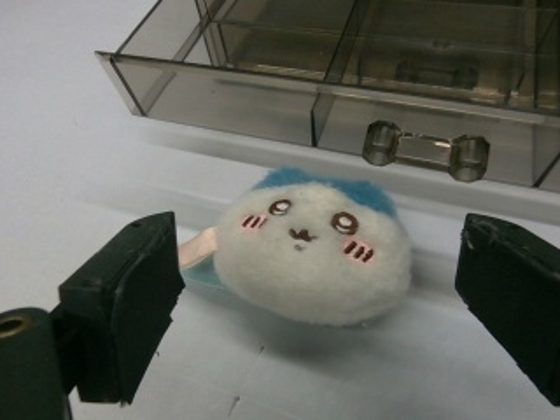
the plush located at (312, 258) depth (from camera) (cm) = 11.0
nearer of the point at (102, 188) and the point at (86, 105) = point at (102, 188)
distance from the point at (513, 88) to the plush located at (312, 258) (cm) = 11.6
the point at (513, 88) depth from viewpoint (cm) = 15.4
the point at (123, 336) depth estimate (cm) = 6.5
farther object (the point at (413, 44) | the point at (203, 392)) = point at (413, 44)
the point at (172, 27) distance to camera (cm) = 15.8
